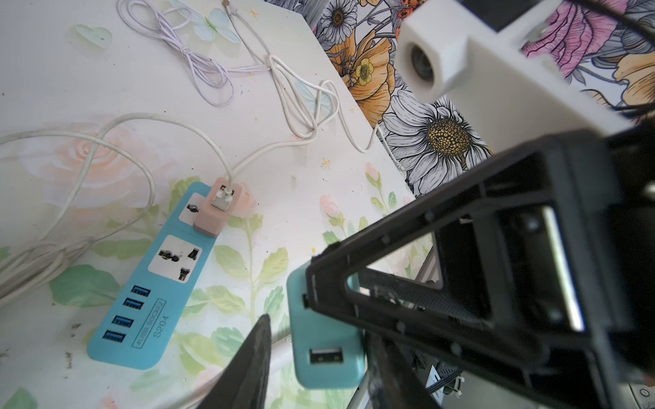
Prompt: What is the range offset of the spot at (194,79) behind the pink charger block at (215,212)? Roughly is fine.
Response: 14 centimetres

Prompt: Find the depth of the blue power strip at (152,283). Roughly is fine.
Response: 20 centimetres

Prompt: What's the depth of the spot at (89,336) in this frame? Roughly is fine.
Response: 18 centimetres

Prompt: Is it the spot at (213,42) or the spot at (72,306) that's closer to the camera?
Response: the spot at (72,306)

Prompt: How far off is the spot at (433,150) from whoever took this picture? Roughly is fine.
Response: 62 centimetres

Prompt: What is the distance between the camera and the spot at (244,71)? Roughly is fine.
Response: 42 centimetres

